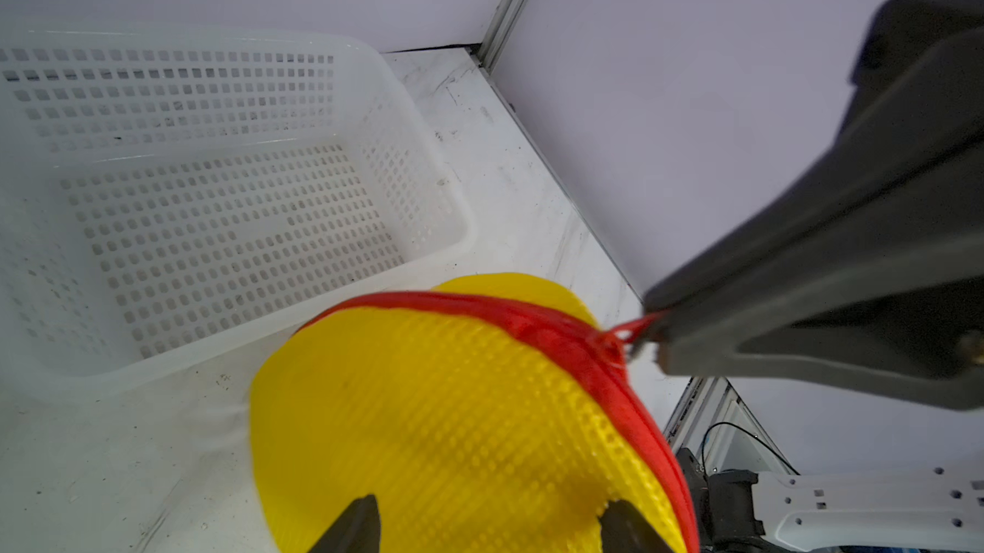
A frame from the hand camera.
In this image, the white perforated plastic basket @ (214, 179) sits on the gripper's left.
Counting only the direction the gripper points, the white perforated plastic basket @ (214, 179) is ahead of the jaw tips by 13.4 inches.
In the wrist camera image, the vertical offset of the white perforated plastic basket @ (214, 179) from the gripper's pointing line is 1.1 inches up.
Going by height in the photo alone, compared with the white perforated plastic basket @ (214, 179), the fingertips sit lower.
